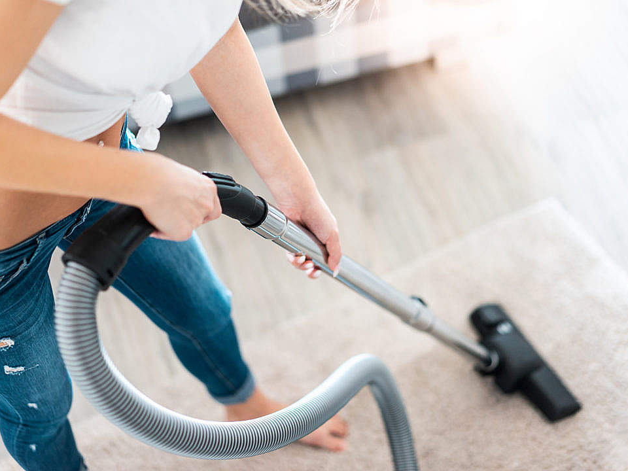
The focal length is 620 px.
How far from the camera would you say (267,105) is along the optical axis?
0.83 meters

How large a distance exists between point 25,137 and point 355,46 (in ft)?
4.36

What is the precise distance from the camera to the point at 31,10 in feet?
1.57

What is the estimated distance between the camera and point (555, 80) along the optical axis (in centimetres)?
195

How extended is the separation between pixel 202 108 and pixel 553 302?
1036mm

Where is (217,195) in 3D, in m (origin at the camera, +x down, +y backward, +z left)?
(-0.04, -0.66, 0.10)

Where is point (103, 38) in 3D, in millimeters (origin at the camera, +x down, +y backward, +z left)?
(-181, -570, 193)

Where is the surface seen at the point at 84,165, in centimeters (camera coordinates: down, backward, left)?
(-6, -55, 20)

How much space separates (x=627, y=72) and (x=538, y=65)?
0.88ft

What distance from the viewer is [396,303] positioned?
1.05 metres

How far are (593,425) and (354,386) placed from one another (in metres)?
0.64

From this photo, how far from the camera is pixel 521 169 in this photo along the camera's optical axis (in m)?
1.76

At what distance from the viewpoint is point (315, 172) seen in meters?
1.74

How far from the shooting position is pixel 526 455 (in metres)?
1.26

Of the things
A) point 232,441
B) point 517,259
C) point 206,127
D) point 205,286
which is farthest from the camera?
point 206,127

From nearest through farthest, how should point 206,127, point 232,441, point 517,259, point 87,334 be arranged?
1. point 87,334
2. point 232,441
3. point 517,259
4. point 206,127

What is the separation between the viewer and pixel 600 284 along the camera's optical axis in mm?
1487

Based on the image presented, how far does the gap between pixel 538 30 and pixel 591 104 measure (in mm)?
368

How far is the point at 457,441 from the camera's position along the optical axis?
4.23ft

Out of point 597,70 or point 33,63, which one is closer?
point 33,63

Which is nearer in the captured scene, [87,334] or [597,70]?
[87,334]

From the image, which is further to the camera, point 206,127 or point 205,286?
point 206,127

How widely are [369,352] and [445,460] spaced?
0.97ft
